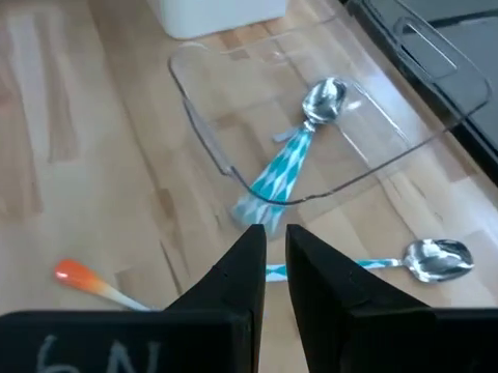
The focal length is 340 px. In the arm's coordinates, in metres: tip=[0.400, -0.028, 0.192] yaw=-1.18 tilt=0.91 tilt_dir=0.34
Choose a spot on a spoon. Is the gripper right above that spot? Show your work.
Spoon: pixel (437, 259)
Going straight down, the gripper lands at: (248, 328)
Offset right in the image: about 0.171 m
Offset up in the image: about 0.058 m
Image right, in the arm's axes = (cos(yaw), sin(yaw)) = (cos(-1.18), sin(-1.18)) = (0.381, -0.925)
Image up, in the arm's axes = (-sin(yaw), cos(yaw)) = (0.925, 0.381)
Move = offset right * image right + offset up * image up = 0.171 * (0.381, -0.925) + 0.058 * (0.925, 0.381) = (0.119, -0.136) m
Target = tip + move = (0.400, -0.028) + (0.119, -0.136) = (0.519, -0.164) m
Length of the move = sqrt(0.119^2 + (-0.136)^2) = 0.181 m
Lined up (within 0.02 m)? 0.181 >= 0.02, so no
